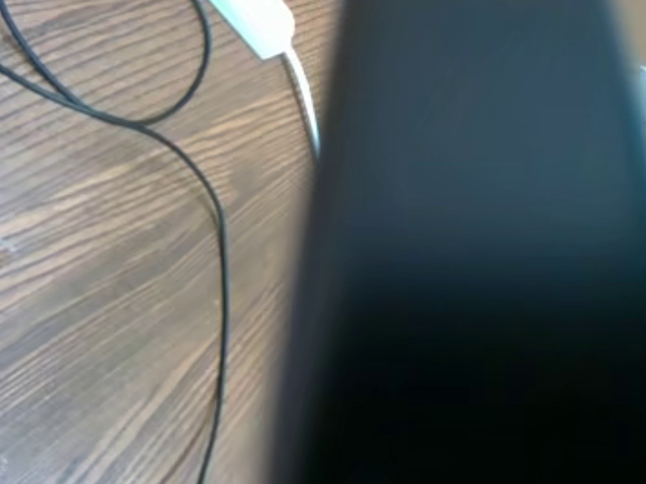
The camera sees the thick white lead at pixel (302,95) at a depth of 26.5 inches.
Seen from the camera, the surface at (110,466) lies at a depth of 17.9 inches.
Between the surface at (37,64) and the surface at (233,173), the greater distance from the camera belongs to the surface at (233,173).
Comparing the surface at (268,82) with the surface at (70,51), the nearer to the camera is the surface at (70,51).
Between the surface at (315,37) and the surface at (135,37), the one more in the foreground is the surface at (135,37).
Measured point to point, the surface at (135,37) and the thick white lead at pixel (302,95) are 8.0 inches apart.
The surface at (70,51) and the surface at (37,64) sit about 1.2 inches from each other.
